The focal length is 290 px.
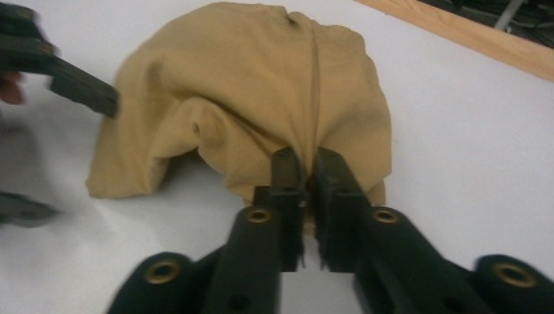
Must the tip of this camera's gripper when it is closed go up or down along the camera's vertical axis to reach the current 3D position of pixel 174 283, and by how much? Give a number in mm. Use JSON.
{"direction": "down", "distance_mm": 19}

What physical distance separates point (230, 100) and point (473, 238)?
151 millimetres

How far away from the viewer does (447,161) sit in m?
0.189

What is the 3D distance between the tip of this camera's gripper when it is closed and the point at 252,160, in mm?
19

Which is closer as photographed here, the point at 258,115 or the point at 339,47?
the point at 258,115

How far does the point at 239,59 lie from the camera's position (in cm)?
13.1

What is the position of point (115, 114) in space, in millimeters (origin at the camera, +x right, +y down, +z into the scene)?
(-100, -26, 176)

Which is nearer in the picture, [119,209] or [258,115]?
[258,115]

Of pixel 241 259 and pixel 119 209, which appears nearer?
pixel 241 259

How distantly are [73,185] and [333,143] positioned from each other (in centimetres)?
16.4

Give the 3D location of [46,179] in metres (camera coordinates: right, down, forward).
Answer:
(-0.147, 0.015, 0.180)

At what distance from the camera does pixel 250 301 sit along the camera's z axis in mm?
50

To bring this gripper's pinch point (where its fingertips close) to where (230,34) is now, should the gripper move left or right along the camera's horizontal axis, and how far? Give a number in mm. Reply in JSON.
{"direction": "left", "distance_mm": 32}

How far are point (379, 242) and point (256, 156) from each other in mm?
64

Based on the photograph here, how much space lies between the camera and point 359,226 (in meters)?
0.075

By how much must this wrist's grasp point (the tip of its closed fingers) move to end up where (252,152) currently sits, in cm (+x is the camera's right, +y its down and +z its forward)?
(-1.8, -0.8, 0.4)

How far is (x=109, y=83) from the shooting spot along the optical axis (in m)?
0.236

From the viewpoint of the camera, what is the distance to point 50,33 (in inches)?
11.10

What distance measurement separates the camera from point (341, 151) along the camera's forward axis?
4.72 inches

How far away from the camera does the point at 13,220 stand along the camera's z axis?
130mm

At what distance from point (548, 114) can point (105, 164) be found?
317 mm

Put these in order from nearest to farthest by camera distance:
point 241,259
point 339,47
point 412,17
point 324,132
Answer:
point 241,259
point 324,132
point 339,47
point 412,17

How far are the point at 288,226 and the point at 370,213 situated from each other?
22 mm

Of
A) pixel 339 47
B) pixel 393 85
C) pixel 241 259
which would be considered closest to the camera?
pixel 241 259

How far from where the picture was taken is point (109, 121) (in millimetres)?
181

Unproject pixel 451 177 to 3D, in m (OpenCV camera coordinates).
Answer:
(0.112, 0.013, 0.182)

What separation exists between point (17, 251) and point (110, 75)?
15.1 centimetres
